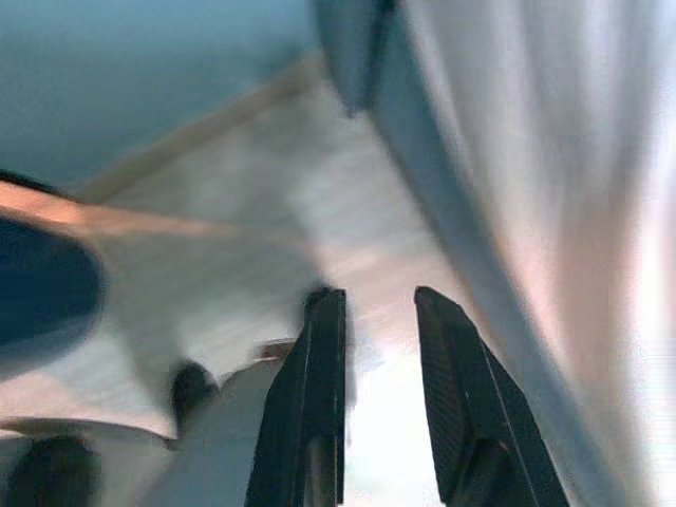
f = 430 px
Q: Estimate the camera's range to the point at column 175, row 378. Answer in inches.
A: 25.4
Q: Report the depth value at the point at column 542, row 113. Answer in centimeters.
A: 19.1
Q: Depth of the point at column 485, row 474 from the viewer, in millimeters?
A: 69
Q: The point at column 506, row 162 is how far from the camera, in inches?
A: 8.7
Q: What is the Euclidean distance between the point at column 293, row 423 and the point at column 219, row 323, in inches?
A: 25.0
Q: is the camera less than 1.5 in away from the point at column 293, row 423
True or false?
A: false
